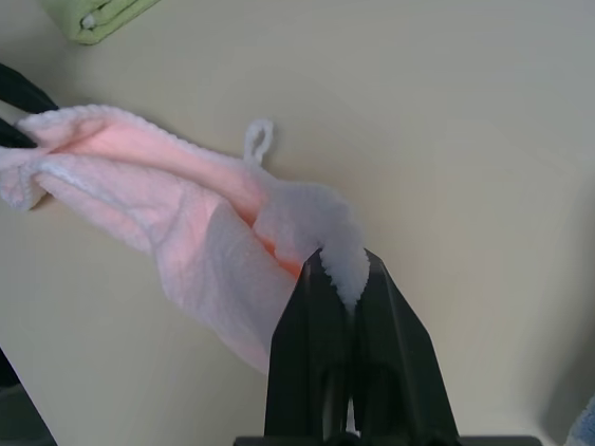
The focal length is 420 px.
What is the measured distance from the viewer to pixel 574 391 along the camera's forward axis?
0.217 m

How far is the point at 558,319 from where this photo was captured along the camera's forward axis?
231mm

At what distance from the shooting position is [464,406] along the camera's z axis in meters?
0.232

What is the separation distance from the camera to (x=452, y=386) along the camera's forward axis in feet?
0.780

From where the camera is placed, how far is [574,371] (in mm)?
220

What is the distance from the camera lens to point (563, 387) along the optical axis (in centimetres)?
22.0

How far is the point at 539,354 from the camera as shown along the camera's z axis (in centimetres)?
22.8

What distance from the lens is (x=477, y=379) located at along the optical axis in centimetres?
23.5
